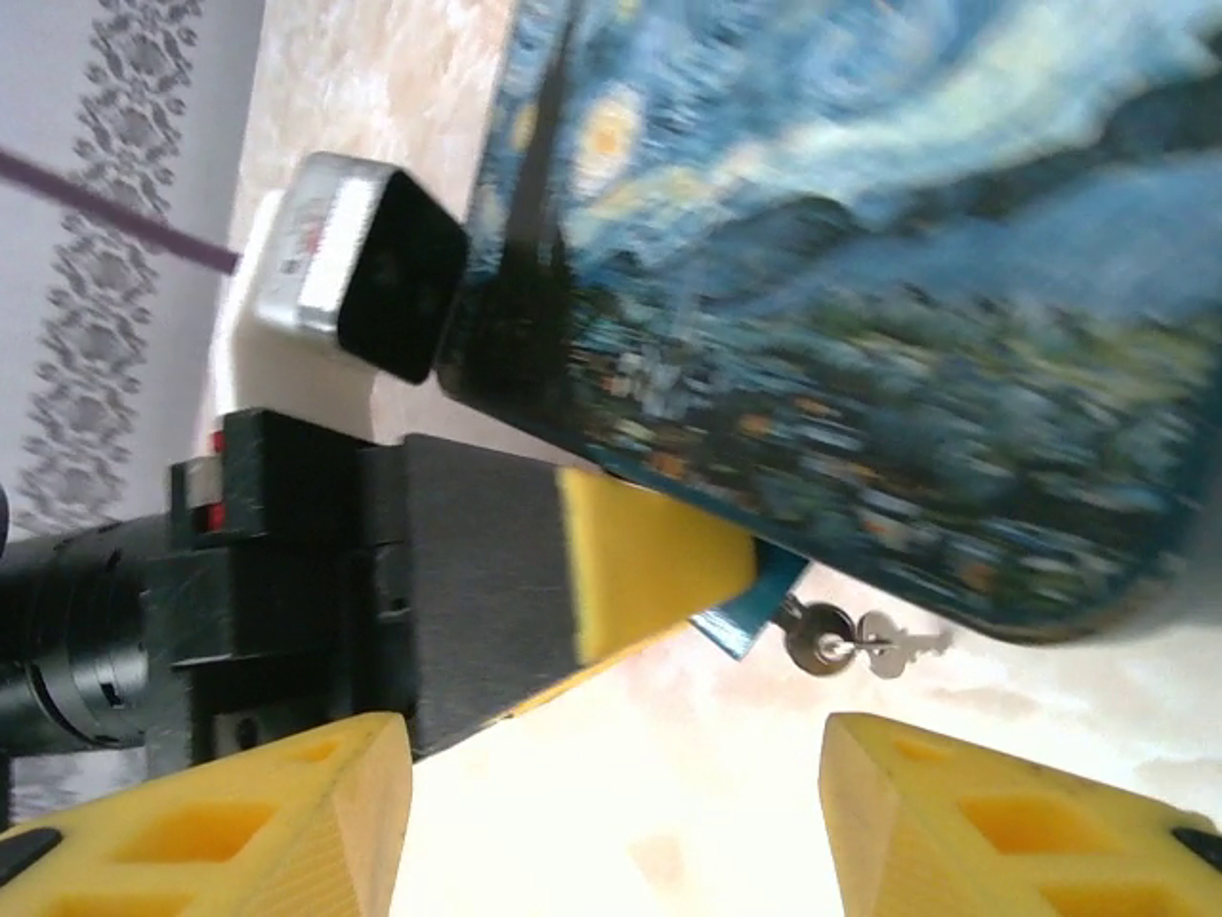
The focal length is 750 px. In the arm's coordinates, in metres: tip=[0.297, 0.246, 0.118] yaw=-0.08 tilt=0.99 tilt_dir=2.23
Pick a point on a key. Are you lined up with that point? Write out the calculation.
Key: pixel (905, 648)
Going straight down, the gripper lands at: (958, 692)
Error right in the image ~ -0.011 m
Error up in the image ~ 0.010 m
Image right, in the arm's axes = (cos(yaw), sin(yaw)) = (cos(-0.08), sin(-0.08)) = (0.997, -0.080)
Image up, in the arm's axes = (-sin(yaw), cos(yaw)) = (0.080, 0.997)
Move = error right * image right + error up * image up = -0.011 * (0.997, -0.080) + 0.010 * (0.080, 0.997) = (-0.010, 0.011) m
New position = tip + move = (0.297, 0.246) + (-0.010, 0.011) = (0.287, 0.257) m
Length of the move = sqrt((-0.010)**2 + 0.011**2) = 0.015 m
Lined up (within 0.02 m)? 0.015 < 0.02, so yes
